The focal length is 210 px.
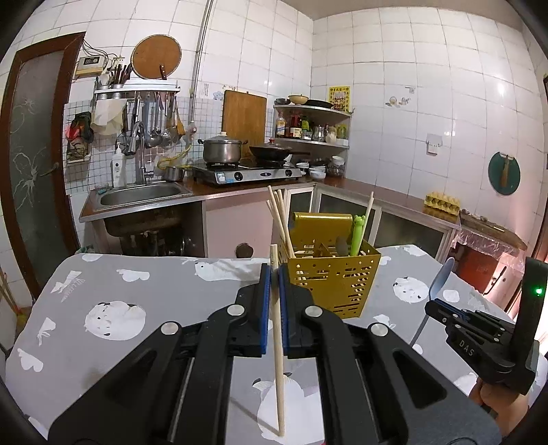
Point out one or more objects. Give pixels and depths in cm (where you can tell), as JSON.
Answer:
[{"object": "yellow perforated utensil basket", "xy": [334, 277], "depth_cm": 29.5}, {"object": "pot", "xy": [223, 151], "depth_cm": 120.9}, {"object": "table", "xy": [137, 291], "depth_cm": 32.4}, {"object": "pale wooden chopstick", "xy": [277, 359]}, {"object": "green frog-topped utensil", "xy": [358, 233], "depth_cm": 35.0}, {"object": "egg carton", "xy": [442, 202], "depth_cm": 114.6}]

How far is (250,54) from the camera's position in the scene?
145.2cm

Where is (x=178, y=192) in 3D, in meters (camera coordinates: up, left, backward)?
(0.139, 0.512, -1.049)

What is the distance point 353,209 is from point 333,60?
1.673 metres

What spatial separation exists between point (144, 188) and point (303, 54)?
2.114 meters

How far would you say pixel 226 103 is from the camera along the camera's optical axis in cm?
147.5

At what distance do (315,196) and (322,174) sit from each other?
0.724ft

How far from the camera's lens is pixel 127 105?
3.150 ft

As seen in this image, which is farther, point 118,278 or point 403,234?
point 403,234

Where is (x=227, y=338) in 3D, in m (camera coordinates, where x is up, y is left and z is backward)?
(-0.041, 0.016, -0.063)

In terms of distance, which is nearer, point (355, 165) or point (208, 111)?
point (208, 111)

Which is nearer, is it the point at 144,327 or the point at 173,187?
the point at 144,327

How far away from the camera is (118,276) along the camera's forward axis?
0.345 meters

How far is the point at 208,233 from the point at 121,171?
2.347 ft

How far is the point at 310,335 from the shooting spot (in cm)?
6.9

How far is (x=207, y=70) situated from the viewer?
4.156ft

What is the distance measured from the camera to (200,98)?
132.7cm

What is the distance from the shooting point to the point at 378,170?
1.744 meters
